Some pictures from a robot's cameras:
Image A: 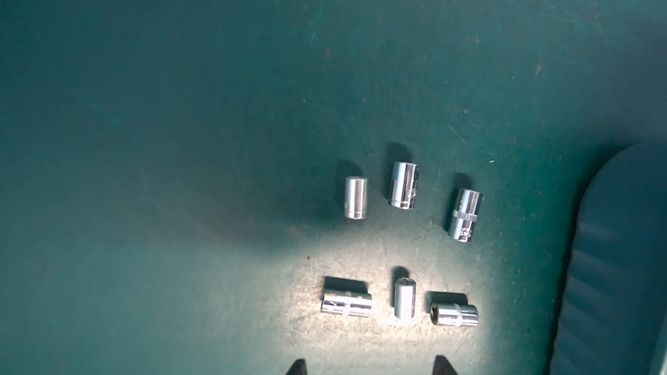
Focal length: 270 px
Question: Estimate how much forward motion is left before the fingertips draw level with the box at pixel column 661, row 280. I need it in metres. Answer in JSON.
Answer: {"estimate_m": 0.019}

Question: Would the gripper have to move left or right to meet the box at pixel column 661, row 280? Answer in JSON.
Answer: {"estimate": "right"}

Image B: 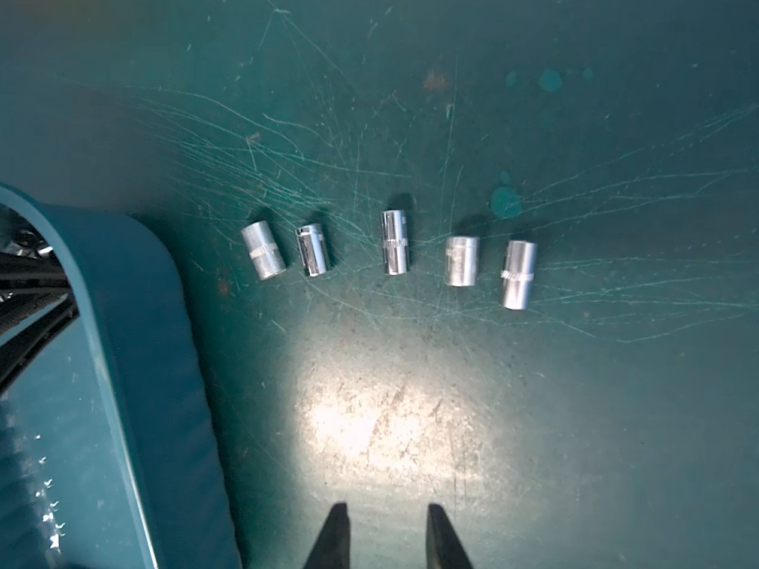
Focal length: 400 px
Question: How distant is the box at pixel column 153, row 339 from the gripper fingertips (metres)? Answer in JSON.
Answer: {"estimate_m": 0.129}

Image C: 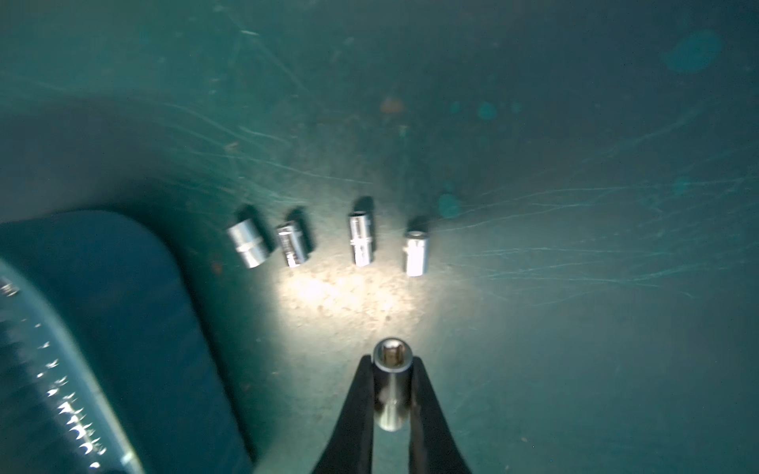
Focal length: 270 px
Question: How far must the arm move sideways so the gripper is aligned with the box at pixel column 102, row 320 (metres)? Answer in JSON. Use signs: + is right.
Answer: {"right_m": -0.112}

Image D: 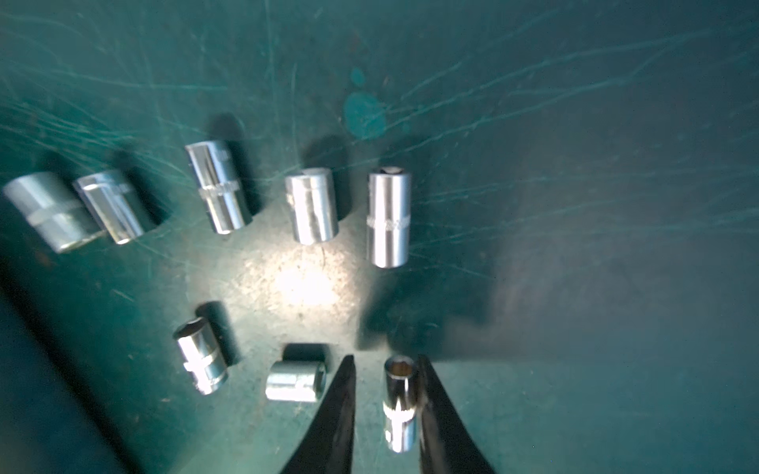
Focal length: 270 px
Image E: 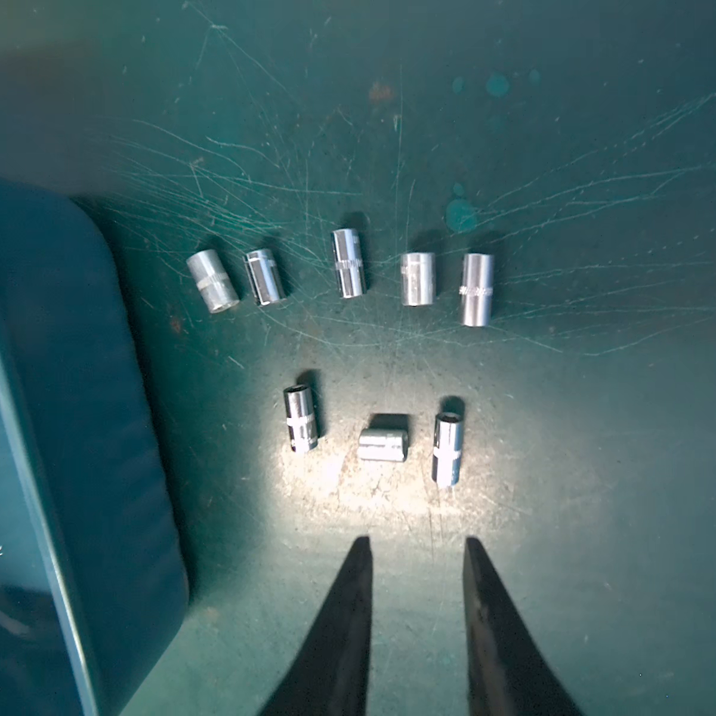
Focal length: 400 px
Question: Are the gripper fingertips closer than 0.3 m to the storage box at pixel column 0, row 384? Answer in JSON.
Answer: {"estimate": true}

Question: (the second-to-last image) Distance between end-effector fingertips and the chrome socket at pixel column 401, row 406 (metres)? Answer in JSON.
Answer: {"estimate_m": 0.011}

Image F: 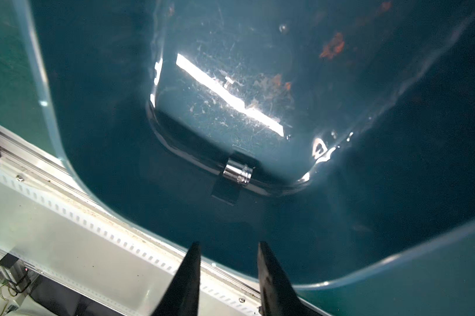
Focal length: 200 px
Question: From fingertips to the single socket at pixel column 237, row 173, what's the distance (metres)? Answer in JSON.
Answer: {"estimate_m": 0.065}

